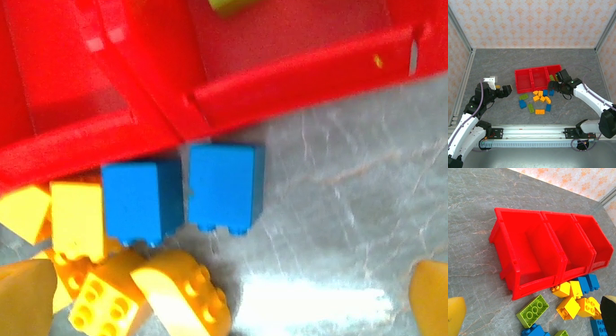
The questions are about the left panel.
Q1. Tell me if the tool tip is pointed at the containers at (302,77) with no more than 1.8 cm of miss. (Y/N)
A1. N

Q2. How far forward, along the gripper's axis, is the containers at (302,77) from the tips of the jaws? In cm, please.
A2. 7.2

